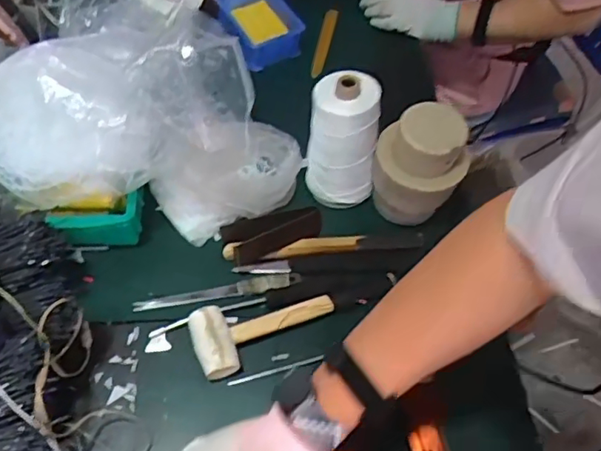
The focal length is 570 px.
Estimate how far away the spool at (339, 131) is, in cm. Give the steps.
Opposite edges: (348, 70), (337, 208)
Actual size ≈ 17.8 cm
Size in pixels = √((348 − 337)² + (208 − 70)²) = 138 px
Depth = focal length × actual size / size in pixels = 570 × 17.8 / 138 = 73.5 cm
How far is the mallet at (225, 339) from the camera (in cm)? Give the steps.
Opposite edges: (198, 361), (329, 295)
Actual size ≈ 17.7 cm
Size in pixels = √((329 − 198)² + (361 − 295)²) = 147 px
Depth = focal length × actual size / size in pixels = 570 × 17.7 / 147 = 68.6 cm
